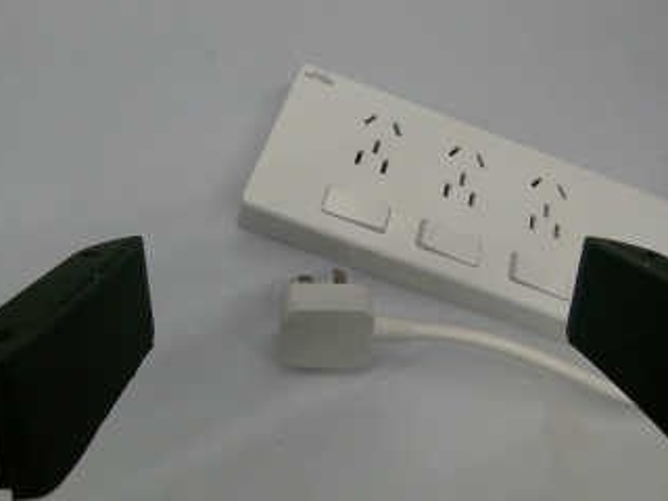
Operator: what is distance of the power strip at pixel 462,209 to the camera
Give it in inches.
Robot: ~8.3 inches
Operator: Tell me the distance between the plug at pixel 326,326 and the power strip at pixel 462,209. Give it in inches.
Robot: ~3.4 inches
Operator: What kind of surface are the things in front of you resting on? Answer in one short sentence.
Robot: They are resting on a plain, pale, flat surface.
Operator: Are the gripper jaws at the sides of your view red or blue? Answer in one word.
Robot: Black
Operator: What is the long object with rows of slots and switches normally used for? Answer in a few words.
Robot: Powering several electrical devices
